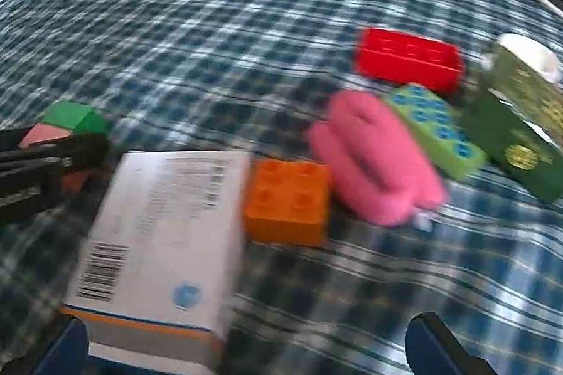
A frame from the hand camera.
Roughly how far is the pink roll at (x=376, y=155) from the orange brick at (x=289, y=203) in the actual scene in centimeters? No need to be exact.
5 cm
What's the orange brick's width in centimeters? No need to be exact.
4 cm
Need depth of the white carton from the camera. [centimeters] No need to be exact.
15 cm
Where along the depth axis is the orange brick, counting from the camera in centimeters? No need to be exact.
16 cm
